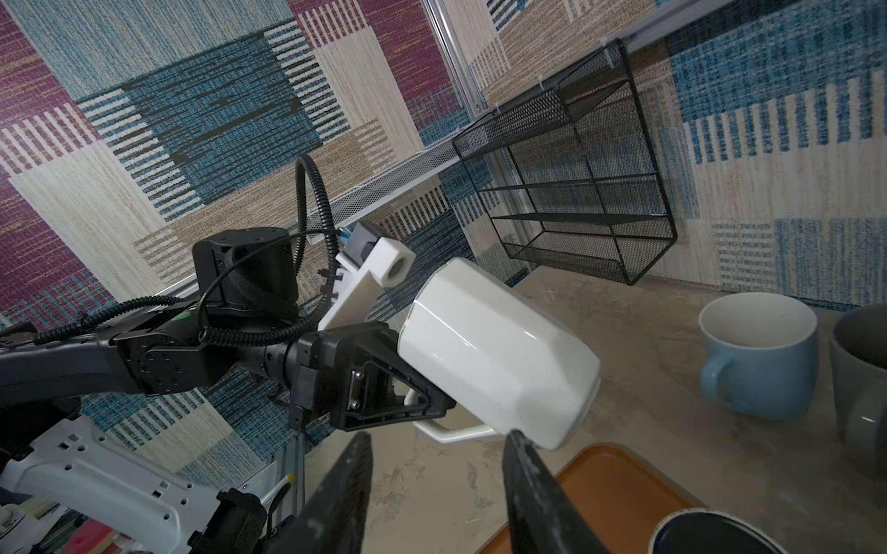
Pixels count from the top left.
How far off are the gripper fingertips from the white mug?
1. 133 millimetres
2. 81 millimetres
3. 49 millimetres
2
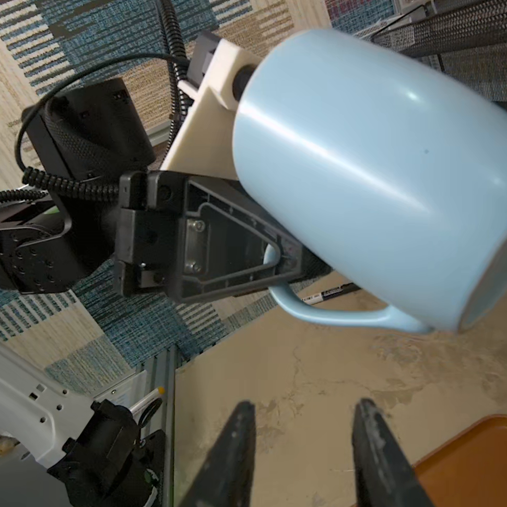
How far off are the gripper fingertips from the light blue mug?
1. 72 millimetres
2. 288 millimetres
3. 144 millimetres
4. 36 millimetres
1
